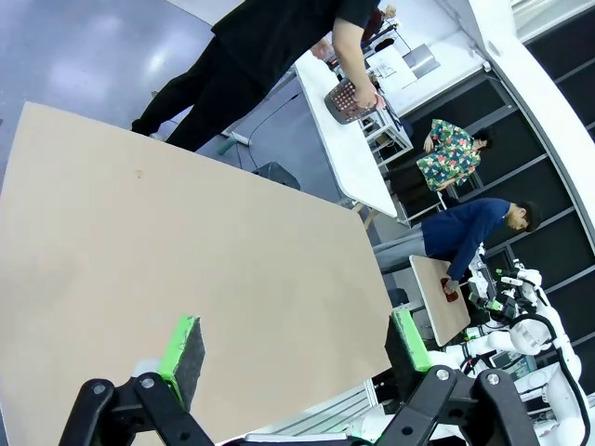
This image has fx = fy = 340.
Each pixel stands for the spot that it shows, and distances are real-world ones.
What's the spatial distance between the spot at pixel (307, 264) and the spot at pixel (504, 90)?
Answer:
4.27 m
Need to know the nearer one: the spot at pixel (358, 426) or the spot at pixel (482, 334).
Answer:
the spot at pixel (358, 426)
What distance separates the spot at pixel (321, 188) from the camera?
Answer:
3.02 m
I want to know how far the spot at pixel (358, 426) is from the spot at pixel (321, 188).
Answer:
2.31 m
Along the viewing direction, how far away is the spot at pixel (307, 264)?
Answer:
0.90 m
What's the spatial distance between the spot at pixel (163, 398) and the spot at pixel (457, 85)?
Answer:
4.87 m
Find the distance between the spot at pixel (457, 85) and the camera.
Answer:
3.93 m
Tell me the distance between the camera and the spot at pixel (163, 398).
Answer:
0.09 m
